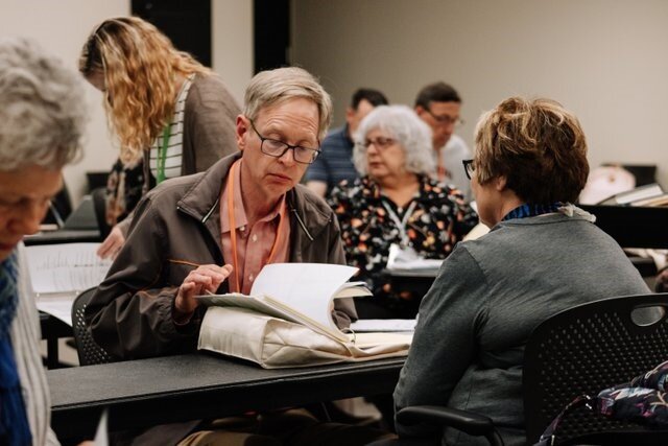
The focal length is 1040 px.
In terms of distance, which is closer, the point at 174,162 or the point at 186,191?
the point at 186,191

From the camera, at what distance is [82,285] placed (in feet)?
10.5

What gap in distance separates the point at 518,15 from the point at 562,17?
0.46 m

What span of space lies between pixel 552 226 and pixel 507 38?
6536mm

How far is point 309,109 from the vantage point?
266 cm

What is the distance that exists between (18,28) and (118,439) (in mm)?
5902

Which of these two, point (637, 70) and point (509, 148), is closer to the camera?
point (509, 148)

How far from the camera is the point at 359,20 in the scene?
10125 mm

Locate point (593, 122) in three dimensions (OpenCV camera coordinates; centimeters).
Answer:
(194, -75, 777)

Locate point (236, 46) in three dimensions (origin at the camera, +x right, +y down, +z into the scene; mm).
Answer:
(-865, -1564, 9219)

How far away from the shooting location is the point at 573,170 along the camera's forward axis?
7.18ft

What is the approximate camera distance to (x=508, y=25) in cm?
842

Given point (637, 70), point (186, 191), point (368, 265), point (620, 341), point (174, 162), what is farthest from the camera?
point (637, 70)

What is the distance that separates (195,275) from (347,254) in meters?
2.16

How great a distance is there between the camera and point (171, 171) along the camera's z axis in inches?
137

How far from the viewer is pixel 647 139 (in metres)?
7.45

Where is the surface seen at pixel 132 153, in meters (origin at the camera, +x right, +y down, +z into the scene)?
(-0.67, -0.23, 3.45)

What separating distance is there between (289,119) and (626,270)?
36.7 inches

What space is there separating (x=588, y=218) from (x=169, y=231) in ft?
3.18

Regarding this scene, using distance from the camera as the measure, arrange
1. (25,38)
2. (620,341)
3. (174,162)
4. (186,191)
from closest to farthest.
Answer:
(25,38), (620,341), (186,191), (174,162)

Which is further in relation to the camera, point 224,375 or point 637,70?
point 637,70

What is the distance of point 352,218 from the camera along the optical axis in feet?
14.7

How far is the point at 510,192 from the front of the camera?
2.21 meters
